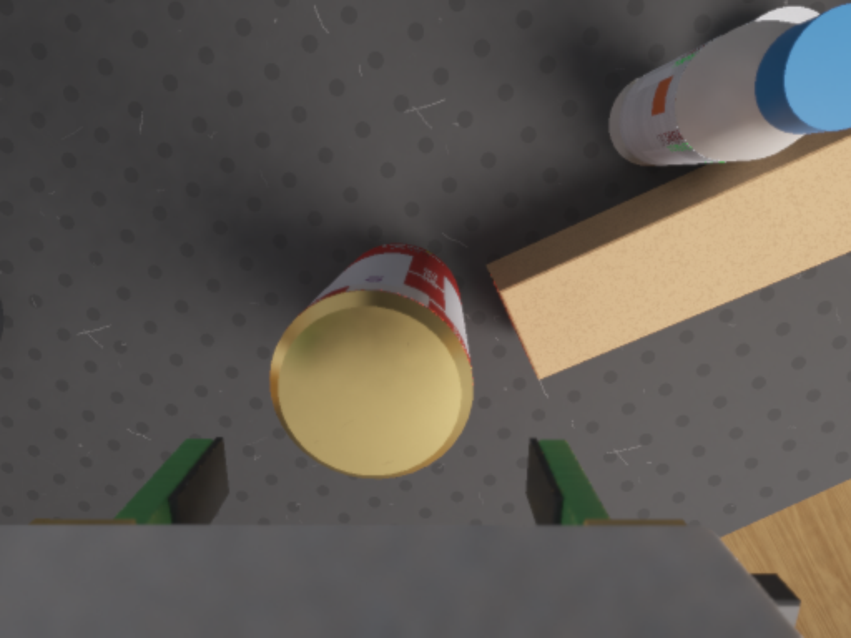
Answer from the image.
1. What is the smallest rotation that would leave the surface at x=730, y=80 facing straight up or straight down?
71°.
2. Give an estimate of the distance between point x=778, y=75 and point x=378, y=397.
14.3 cm.
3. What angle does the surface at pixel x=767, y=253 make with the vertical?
90°.
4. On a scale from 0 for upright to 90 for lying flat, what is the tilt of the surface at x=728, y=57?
19°.
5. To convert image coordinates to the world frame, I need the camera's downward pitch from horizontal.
74°.
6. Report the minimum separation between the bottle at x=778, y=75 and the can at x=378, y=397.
10.2 cm.
